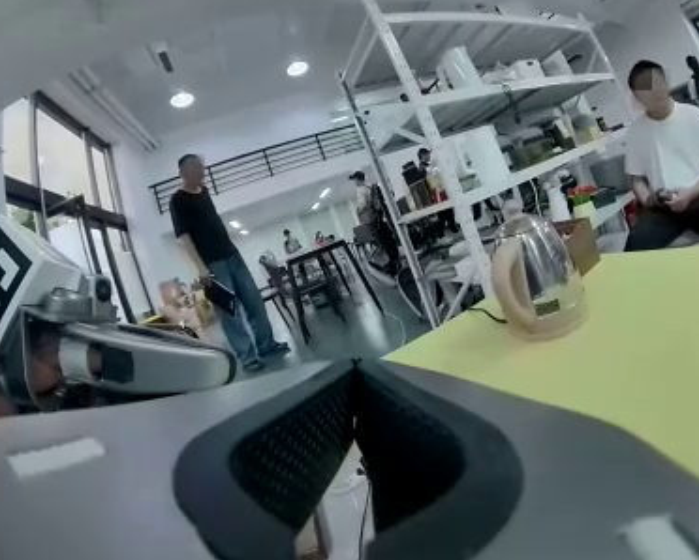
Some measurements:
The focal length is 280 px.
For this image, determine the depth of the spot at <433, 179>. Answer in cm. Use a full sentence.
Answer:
In this image, the depth of the spot at <433, 179> is roughly 128.2 cm.
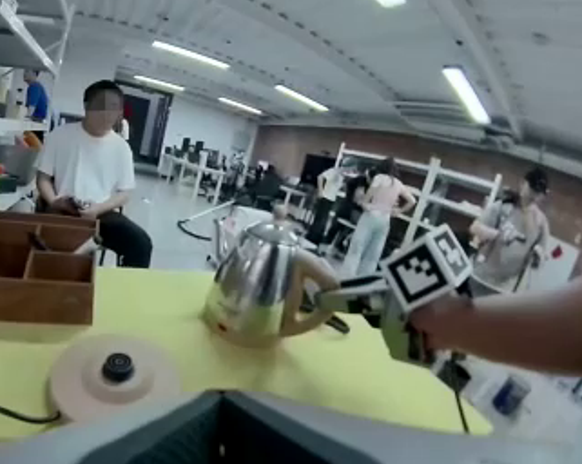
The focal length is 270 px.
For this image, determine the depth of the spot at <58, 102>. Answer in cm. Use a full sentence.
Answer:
In this image, the depth of the spot at <58, 102> is roughly 370.1 cm.
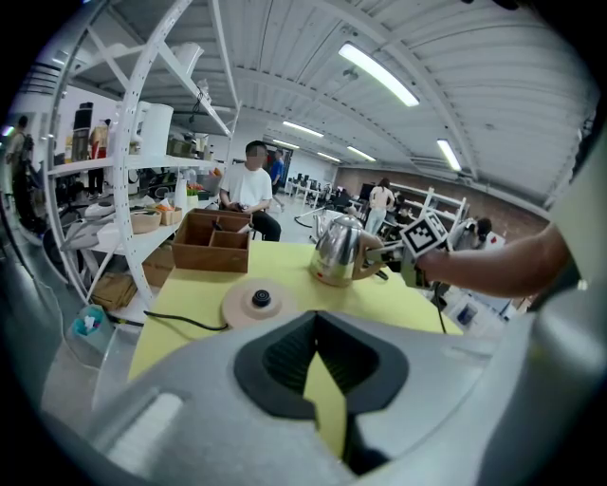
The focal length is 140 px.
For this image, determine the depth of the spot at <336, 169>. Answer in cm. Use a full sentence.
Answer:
In this image, the depth of the spot at <336, 169> is roughly 521.1 cm.
